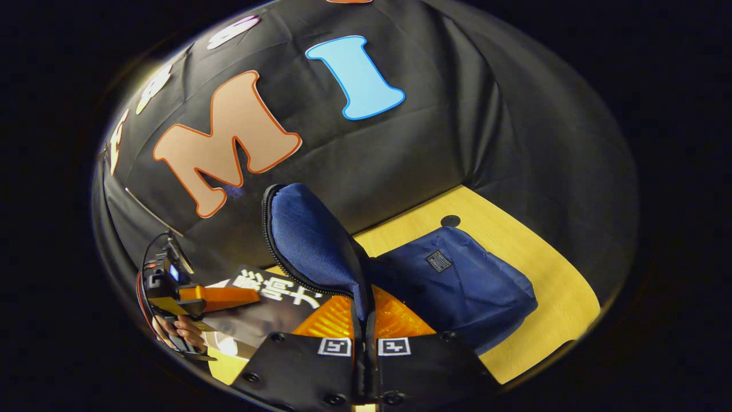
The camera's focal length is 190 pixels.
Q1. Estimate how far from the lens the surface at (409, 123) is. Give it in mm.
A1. Approx. 374 millimetres

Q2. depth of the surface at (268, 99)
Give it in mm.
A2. Approx. 270 millimetres

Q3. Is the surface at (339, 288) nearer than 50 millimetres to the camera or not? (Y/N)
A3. N

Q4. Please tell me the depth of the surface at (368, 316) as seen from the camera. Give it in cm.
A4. Approx. 9.1 centimetres

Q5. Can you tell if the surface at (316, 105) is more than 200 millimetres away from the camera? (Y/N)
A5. Y

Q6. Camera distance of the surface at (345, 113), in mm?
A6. Approx. 336 millimetres

